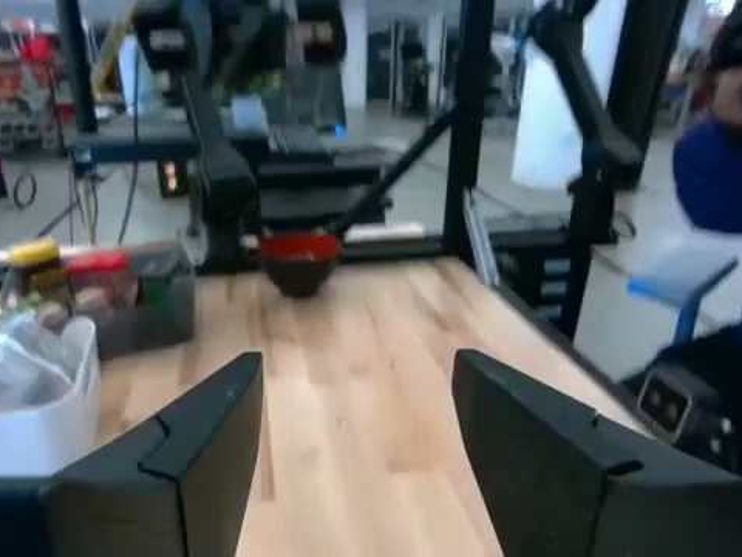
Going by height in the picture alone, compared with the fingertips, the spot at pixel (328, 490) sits lower.
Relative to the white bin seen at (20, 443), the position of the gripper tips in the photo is higher.
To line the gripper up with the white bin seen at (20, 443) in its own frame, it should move 21.6 cm left and 16.7 cm down.
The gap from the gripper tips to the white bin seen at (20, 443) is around 33.3 cm.
